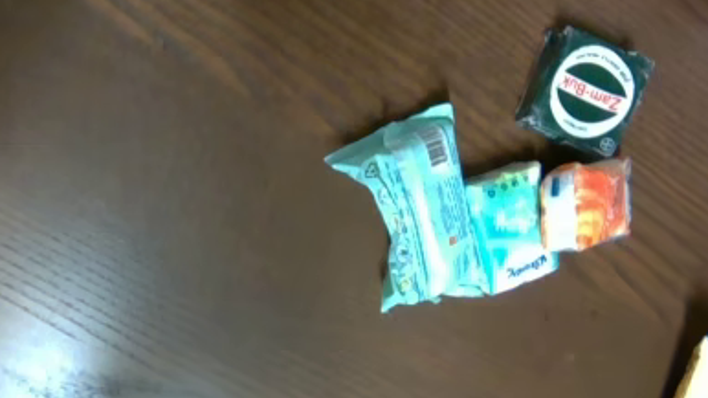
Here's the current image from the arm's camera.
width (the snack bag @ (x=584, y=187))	6 cm
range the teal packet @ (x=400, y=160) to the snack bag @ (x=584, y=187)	11 cm
